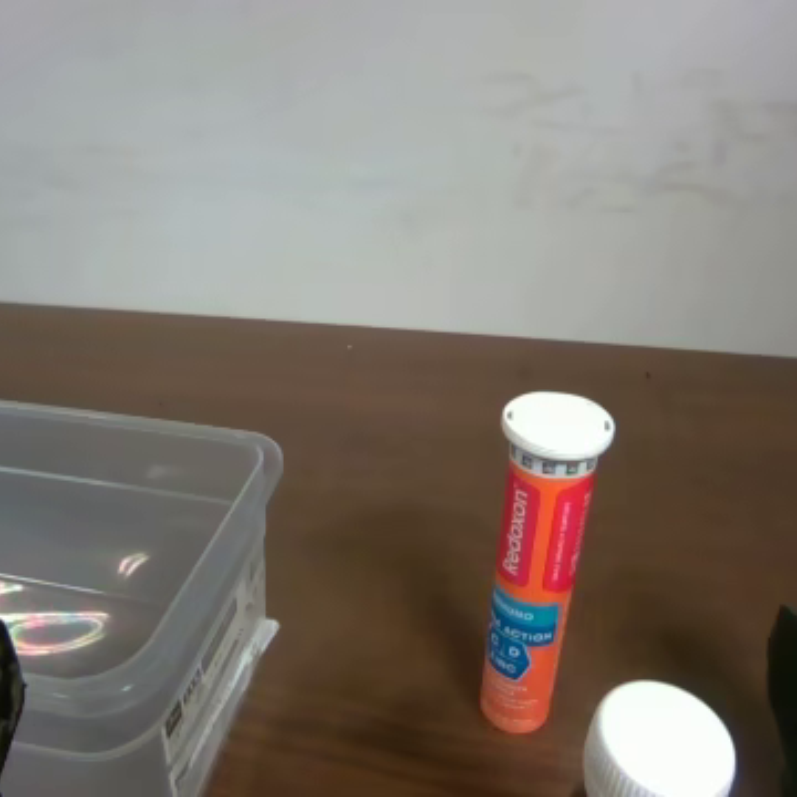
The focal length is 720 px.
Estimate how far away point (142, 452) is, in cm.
29.0
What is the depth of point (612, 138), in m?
0.521
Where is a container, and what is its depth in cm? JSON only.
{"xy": [556, 423], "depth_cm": 22.2}
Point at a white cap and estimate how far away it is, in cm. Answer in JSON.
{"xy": [660, 753], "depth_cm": 14.8}
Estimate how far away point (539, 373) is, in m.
0.550
